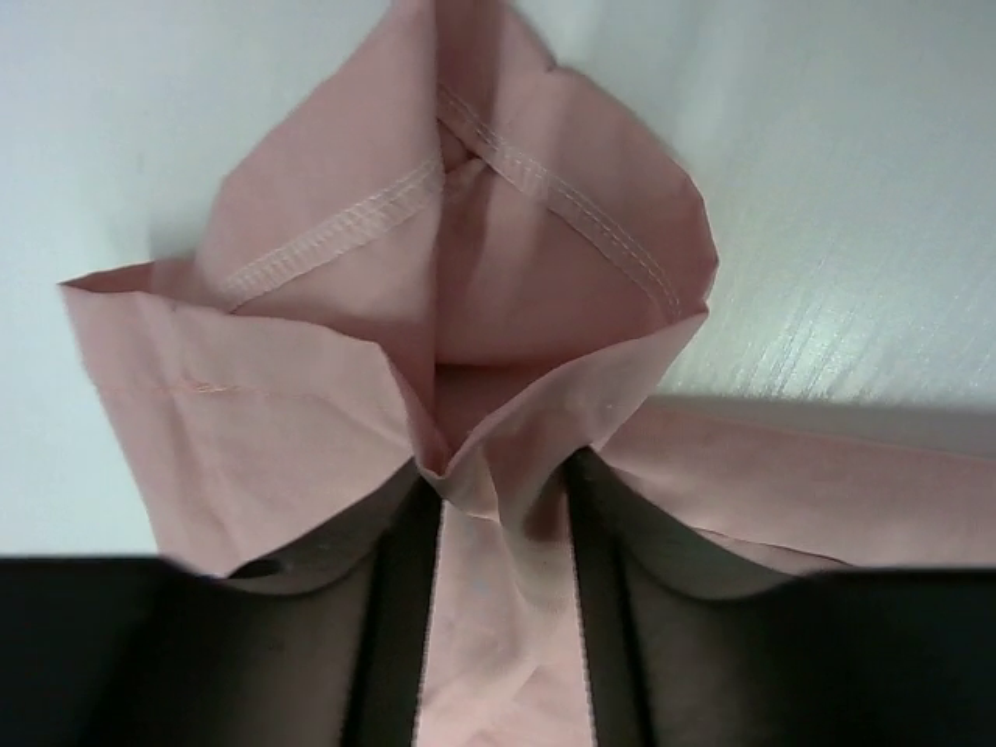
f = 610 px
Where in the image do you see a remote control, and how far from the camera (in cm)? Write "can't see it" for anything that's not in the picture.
can't see it
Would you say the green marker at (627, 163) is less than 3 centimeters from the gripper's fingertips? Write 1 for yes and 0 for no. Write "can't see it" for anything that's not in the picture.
can't see it
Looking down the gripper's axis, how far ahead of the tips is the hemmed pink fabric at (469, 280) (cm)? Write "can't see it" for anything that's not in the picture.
2.8 centimeters
